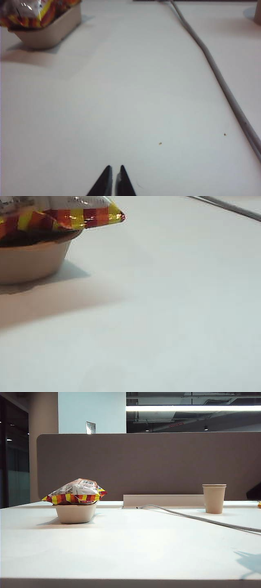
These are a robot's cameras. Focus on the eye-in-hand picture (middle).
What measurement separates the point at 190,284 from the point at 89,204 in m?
0.136

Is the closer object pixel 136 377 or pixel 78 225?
pixel 136 377

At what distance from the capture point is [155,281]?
362mm

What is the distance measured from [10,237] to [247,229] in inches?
13.03

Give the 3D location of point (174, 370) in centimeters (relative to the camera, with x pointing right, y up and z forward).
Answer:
(3.2, -5.7, 27.5)

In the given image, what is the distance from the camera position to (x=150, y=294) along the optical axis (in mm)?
344

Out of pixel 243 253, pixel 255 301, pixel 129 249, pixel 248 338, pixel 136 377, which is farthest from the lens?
pixel 243 253

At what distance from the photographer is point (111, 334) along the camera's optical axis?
292 millimetres

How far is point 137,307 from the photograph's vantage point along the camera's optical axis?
1.065 ft

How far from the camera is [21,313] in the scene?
293 millimetres

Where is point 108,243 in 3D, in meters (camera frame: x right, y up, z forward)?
(-0.025, 0.058, 0.405)

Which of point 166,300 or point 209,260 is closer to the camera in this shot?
point 166,300

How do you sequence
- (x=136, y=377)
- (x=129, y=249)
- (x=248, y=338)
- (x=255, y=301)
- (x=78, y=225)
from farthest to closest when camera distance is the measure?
(x=129, y=249) → (x=255, y=301) → (x=248, y=338) → (x=78, y=225) → (x=136, y=377)

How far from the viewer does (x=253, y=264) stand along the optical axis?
421 millimetres

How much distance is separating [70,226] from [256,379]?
187 millimetres

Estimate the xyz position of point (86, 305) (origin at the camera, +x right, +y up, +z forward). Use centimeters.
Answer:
(-3.9, -1.0, 31.5)

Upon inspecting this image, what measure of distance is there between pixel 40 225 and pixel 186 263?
7.02 inches

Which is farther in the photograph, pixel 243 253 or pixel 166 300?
pixel 243 253

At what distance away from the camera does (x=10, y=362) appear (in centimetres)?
25.2

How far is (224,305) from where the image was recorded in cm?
34.9

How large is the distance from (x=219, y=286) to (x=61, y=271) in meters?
0.160

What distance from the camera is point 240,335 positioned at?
320 mm

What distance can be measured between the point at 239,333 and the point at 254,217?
0.852 feet
